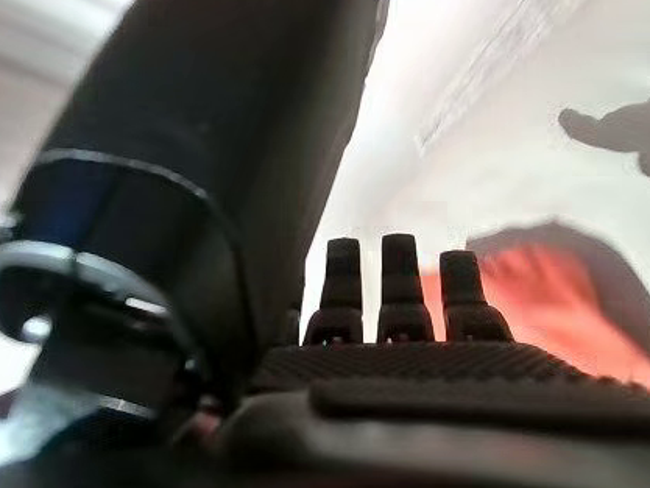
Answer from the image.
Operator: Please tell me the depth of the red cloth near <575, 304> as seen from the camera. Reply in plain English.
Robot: The red cloth near <575, 304> sits about 298 millimeters away.
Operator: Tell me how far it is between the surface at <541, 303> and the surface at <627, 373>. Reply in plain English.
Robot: 60 millimeters
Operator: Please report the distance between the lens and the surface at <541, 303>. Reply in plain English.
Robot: That's 310 millimeters.
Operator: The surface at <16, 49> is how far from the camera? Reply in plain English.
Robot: Roughly 1935 millimeters.
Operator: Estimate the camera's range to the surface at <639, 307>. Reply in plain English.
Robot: Depth: 313 millimeters.
